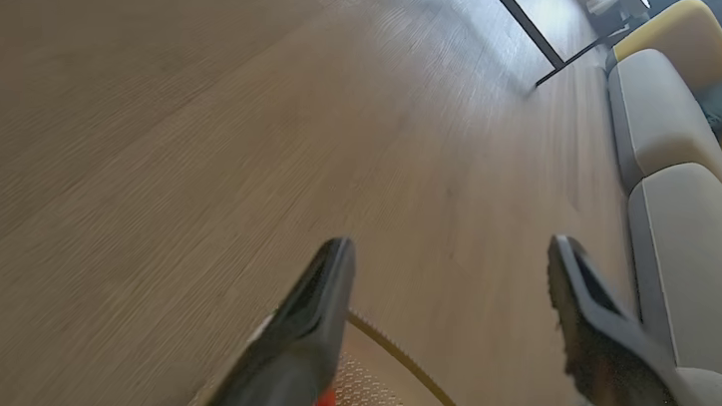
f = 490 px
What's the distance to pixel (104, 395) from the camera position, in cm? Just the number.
50
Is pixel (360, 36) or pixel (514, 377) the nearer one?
pixel (514, 377)
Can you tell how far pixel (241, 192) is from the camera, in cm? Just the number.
70
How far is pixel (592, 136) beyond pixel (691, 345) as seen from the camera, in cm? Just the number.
81
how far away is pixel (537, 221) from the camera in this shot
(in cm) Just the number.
120
